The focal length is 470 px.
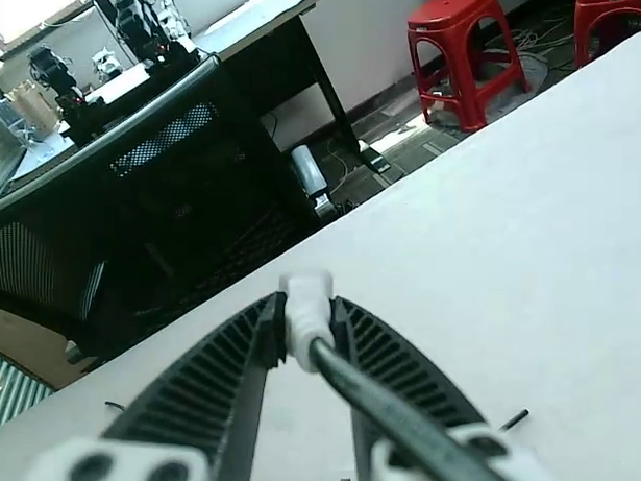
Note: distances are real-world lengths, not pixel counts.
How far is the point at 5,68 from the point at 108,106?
941mm

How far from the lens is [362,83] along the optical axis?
207.3 centimetres

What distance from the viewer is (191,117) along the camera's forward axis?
570mm

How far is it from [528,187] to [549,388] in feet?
0.639

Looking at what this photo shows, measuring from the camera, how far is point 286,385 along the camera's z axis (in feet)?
1.230

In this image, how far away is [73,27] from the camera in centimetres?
173.5

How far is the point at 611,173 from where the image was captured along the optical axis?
0.382 meters

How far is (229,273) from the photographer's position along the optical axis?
76.2 centimetres

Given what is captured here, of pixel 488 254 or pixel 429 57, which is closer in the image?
pixel 488 254

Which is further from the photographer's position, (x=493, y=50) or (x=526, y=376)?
(x=493, y=50)

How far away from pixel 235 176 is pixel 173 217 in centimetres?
10.7

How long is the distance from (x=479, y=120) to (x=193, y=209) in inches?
44.39

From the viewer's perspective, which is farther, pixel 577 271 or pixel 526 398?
pixel 577 271

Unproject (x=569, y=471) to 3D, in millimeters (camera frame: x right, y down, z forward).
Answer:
(133, 123, 248)

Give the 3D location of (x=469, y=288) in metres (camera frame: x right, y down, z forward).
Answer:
(0.116, 0.037, 0.363)

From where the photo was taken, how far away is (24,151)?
64.44 inches

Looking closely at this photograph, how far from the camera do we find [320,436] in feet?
1.081
